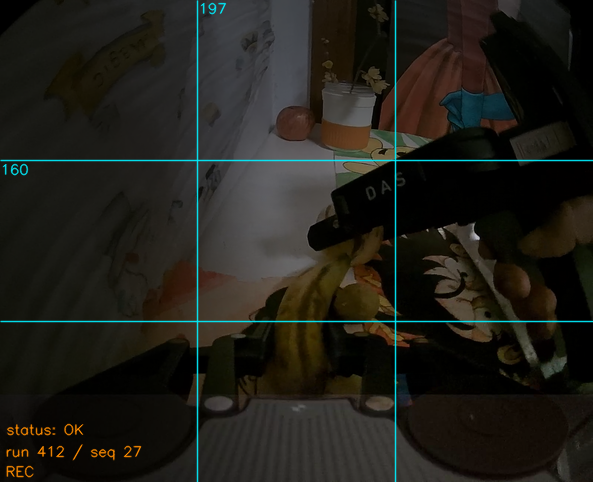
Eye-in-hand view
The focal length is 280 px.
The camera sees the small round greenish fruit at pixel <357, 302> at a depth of 165 millimetres.
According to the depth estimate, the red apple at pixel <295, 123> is 406 millimetres from the camera.
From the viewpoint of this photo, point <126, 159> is 91 millimetres away.
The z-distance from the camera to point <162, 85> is 99 millimetres.
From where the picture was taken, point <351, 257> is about 189 millimetres away.
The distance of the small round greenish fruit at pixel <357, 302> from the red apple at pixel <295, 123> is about 344 millimetres.
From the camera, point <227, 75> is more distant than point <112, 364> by 84 millimetres.
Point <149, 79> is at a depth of 88 millimetres.
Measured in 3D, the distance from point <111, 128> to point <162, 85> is 40 millimetres.
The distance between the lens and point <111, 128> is 77 millimetres.
